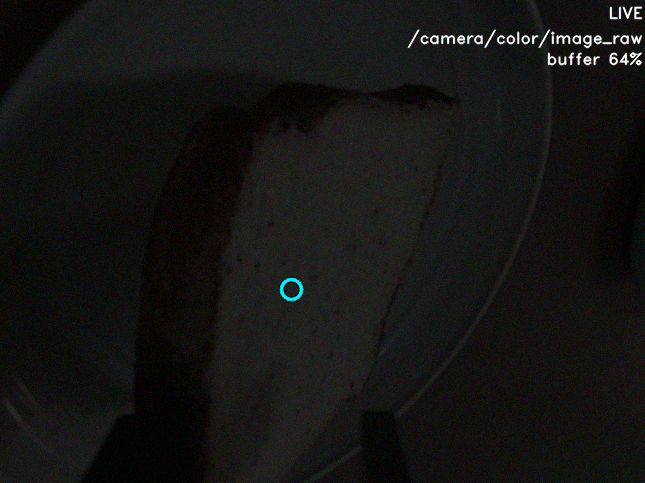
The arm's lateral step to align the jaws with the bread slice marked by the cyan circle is 7 mm to the right.
